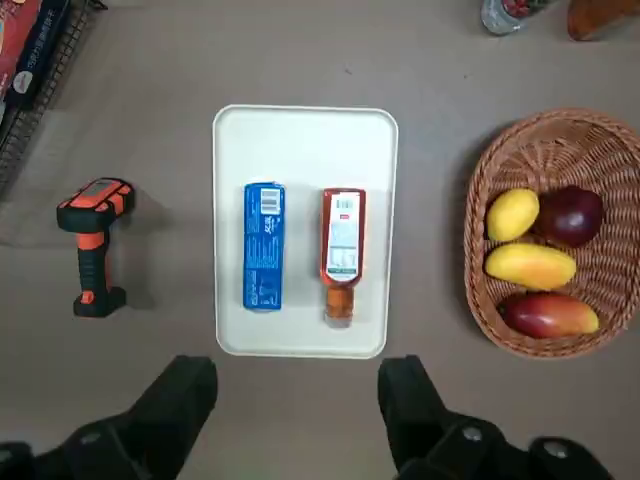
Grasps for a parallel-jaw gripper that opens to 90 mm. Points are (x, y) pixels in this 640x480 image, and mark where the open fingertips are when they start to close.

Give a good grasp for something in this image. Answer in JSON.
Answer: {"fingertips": [[72, 240], [123, 255]]}

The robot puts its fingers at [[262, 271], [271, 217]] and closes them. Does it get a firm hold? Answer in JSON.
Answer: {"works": false, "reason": "too_narrow"}

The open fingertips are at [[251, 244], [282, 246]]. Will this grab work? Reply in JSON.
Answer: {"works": false, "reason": "too_narrow"}

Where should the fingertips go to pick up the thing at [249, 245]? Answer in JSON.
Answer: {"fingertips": [[241, 244], [292, 246]]}

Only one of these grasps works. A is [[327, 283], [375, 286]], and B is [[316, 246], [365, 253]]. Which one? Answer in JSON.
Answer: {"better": "B", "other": "finger_hits_object"}

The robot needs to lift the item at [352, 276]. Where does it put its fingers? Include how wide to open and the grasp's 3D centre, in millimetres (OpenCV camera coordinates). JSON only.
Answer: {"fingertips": [[314, 257], [367, 259]], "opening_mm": 76, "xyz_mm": [26, 20, 560]}

